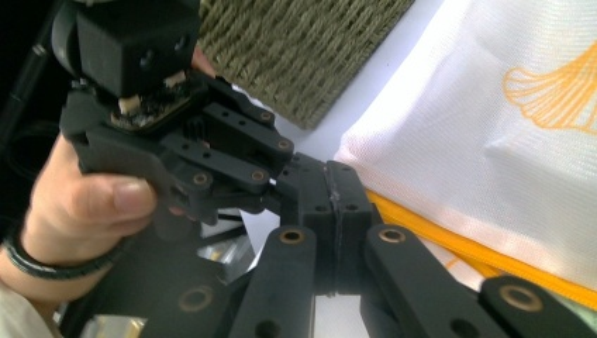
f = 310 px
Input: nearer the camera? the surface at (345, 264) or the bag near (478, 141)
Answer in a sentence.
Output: The surface at (345, 264) is in front.
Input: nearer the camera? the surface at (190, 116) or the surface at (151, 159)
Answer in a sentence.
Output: The surface at (151, 159) is in front.
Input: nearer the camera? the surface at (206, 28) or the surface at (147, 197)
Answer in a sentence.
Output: The surface at (147, 197) is in front.
